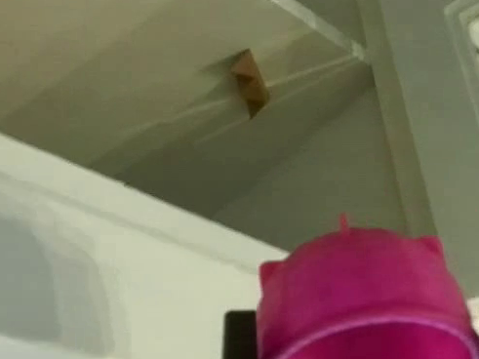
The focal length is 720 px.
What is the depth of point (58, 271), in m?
0.25
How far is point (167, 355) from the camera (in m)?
0.27
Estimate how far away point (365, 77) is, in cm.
65.8
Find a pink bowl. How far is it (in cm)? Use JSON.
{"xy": [369, 341], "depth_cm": 19.4}
